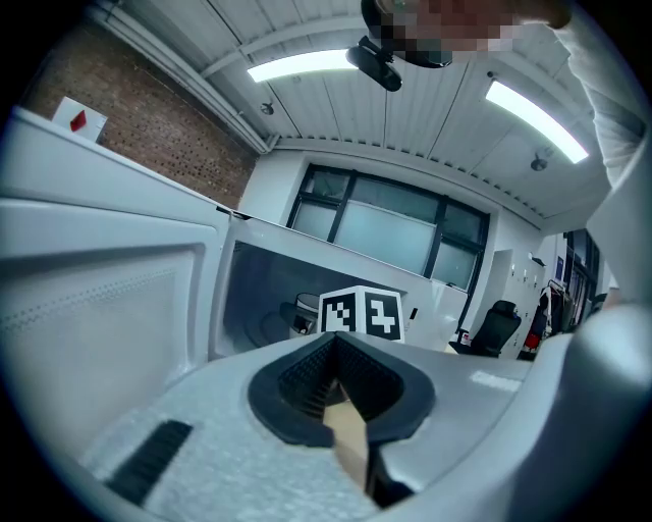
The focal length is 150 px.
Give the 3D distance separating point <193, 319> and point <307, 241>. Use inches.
Around 6 in
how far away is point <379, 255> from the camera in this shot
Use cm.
Around 244 cm
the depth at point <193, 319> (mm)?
Around 122 mm
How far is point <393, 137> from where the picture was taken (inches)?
Around 67 in
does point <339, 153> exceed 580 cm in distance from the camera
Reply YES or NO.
NO
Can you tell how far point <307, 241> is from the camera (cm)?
Around 19 cm
